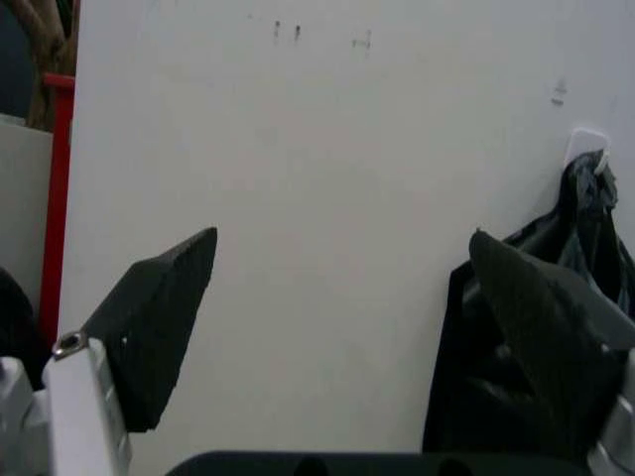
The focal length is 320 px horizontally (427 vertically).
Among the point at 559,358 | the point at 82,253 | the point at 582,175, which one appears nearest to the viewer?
the point at 559,358

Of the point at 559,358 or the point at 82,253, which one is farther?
the point at 82,253

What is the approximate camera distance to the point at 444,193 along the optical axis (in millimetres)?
466

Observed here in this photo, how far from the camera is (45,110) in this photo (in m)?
0.791

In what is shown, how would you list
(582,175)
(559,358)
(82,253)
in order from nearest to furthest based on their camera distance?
(559,358), (582,175), (82,253)

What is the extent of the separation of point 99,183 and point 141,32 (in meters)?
0.188

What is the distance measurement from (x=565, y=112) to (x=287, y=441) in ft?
1.804

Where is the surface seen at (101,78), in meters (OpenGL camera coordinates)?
(-0.333, 0.188, -0.489)

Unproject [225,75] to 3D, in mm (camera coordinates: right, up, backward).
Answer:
(-136, 185, -476)

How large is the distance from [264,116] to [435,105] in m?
0.249

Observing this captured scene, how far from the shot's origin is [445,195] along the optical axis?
0.466 m

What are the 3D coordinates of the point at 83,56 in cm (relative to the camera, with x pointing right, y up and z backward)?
(-36.0, 21.4, -48.8)

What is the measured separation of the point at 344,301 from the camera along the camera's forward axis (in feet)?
1.600

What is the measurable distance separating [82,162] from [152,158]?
0.382 feet

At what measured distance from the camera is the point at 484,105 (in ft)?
1.488

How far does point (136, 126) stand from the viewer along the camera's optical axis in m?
0.491

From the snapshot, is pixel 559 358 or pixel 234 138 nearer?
pixel 559 358

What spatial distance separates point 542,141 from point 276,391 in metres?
0.481

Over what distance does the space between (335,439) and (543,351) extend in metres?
0.471

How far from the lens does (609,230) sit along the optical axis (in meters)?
0.425

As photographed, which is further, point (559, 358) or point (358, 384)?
point (358, 384)

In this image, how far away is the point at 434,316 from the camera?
0.478 m

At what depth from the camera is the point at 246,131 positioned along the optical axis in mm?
481
